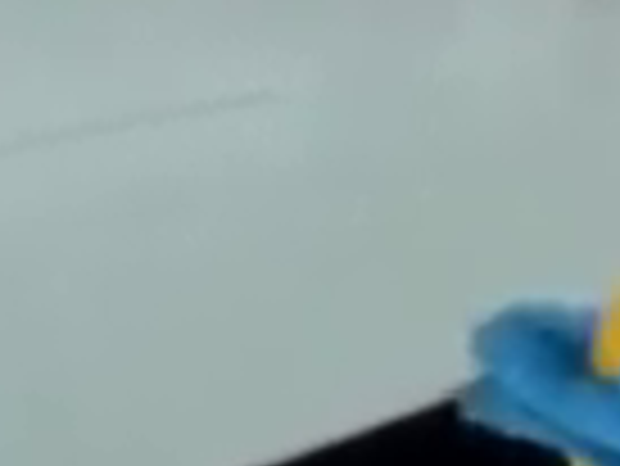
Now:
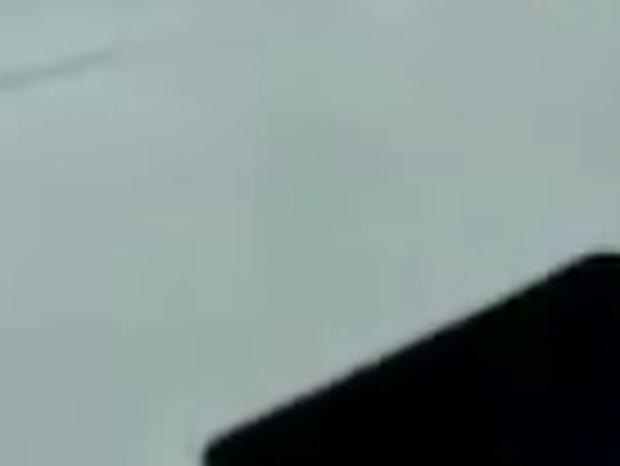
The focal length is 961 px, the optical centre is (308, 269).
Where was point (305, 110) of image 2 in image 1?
[363, 176]
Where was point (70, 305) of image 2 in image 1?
[104, 355]
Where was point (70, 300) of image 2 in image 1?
[105, 351]
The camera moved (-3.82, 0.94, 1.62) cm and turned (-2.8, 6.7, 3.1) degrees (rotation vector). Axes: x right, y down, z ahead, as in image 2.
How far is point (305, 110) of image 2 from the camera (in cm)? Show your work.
In image 1: (363, 176)
Lens distortion: small
With the camera's turn undone = (363, 176) rotated by (2.8, -6.7, -3.1) degrees = (244, 128)
Disparity in x = 244 - 305 = -61 px
Pixels from centre = 244 - 308 = -64 px
Depth = (focal length * move right - pixels from centre * move ahead) / disparity = (961 * (-3.82) - (-64) * 1.62) / (-61) = (-3671.02 - (-103.68)) / (-61) = -3567.34 / (-61) = 58.5 cm
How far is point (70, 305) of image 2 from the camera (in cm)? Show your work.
In image 1: (104, 355)
Lens distortion: small
With the camera's turn undone = (104, 355) rotated by (2.8, -6.7, -3.1) degrees = (-12, 324)
Disparity in x = -12 - 70 = -82 px
Pixels from centre = -12 - 308 = -320 px
Depth = (focal length * move right - pixels from centre * move ahead) / disparity = (961 * (-3.82) - (-320) * 1.62) / (-82) = (-3671.02 - (-518.4)) / (-82) = -3152.62 / (-82) = 38.4 cm
